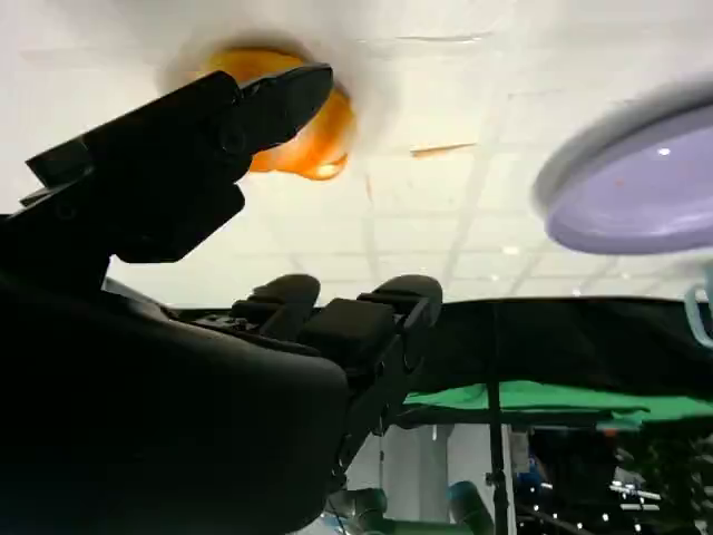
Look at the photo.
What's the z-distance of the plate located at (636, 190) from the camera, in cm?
32.4 cm
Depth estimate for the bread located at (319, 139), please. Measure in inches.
8.9 in
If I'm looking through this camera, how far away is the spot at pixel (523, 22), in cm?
19.8 cm
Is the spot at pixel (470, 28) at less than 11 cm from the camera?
no
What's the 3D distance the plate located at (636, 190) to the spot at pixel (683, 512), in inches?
170.4 in
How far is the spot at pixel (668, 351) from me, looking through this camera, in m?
0.901 m
